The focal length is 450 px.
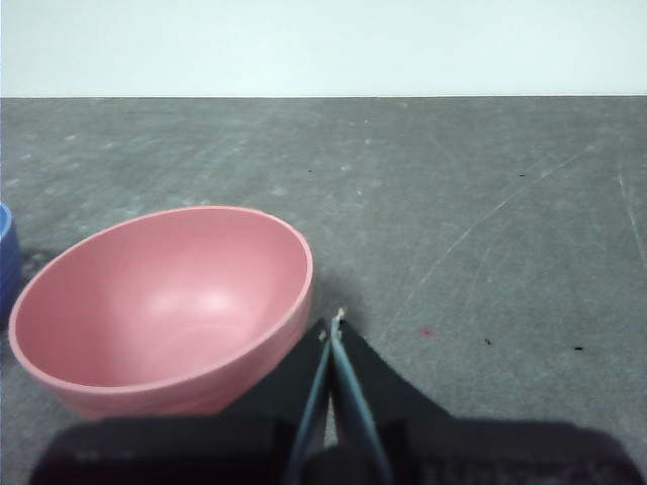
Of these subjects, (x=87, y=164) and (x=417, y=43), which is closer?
(x=87, y=164)

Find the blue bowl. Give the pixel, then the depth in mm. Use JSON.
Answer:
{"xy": [5, 262], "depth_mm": 290}

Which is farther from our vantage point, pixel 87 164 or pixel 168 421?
pixel 87 164

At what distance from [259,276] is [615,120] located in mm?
533

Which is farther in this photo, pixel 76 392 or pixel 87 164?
pixel 87 164

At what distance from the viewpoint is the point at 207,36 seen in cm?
74.0

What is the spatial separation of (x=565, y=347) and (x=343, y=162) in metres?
0.322

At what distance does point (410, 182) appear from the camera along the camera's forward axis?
476mm

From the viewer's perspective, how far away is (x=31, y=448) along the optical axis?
24.1 cm

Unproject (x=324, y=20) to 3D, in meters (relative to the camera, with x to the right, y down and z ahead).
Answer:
(-0.012, -0.337, 0.699)

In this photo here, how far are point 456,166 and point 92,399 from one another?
42.1 centimetres

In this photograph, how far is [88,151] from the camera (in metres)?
0.598

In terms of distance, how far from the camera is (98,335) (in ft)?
0.878

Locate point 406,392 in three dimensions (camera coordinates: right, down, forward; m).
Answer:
(0.015, 0.029, 0.088)

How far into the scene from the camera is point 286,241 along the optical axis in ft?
0.890

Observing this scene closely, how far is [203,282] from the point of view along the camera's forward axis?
1.017ft

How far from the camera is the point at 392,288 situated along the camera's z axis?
334mm

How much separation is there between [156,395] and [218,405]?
2.8cm
